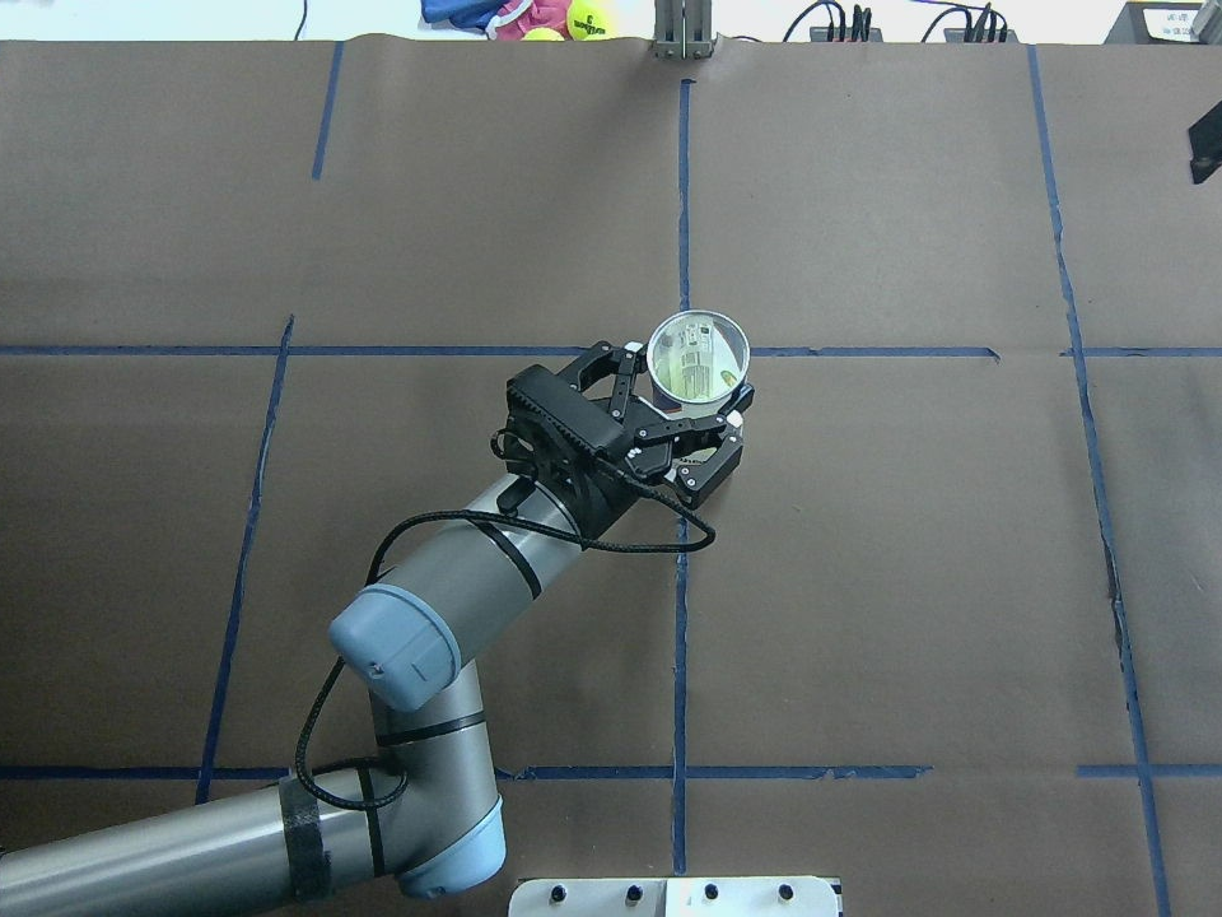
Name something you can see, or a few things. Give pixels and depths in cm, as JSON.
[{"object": "spare tennis ball on desk", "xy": [584, 19], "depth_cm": 112.2}, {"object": "aluminium frame post", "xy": [682, 31], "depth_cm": 99.2}, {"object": "small metal cup", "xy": [1217, 21], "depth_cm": 107.2}]
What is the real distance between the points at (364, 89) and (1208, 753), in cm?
107.5
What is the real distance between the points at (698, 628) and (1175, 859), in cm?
43.8
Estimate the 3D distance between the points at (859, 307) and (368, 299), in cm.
50.5
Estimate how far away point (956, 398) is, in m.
0.885
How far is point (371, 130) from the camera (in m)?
0.981
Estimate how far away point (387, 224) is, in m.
0.944
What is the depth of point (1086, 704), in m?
0.779
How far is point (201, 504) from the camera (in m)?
0.831
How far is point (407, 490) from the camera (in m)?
0.846
